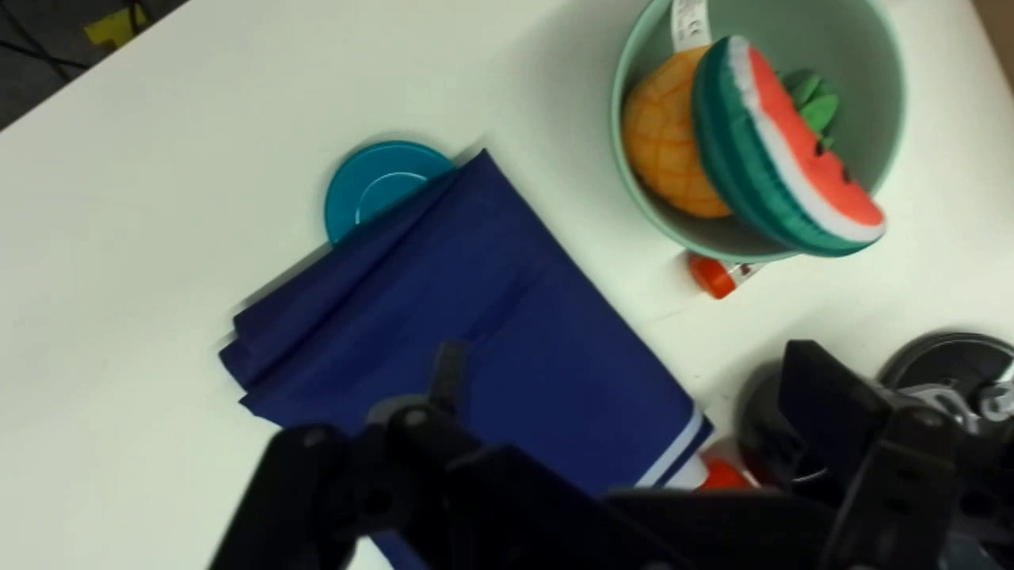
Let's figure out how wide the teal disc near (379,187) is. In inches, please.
1.6 inches

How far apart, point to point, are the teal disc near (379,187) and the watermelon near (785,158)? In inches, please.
9.5 inches

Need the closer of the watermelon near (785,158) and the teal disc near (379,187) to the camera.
The watermelon

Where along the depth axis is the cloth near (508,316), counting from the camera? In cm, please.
39.4 centimeters

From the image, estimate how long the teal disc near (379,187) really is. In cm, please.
8.0 centimeters

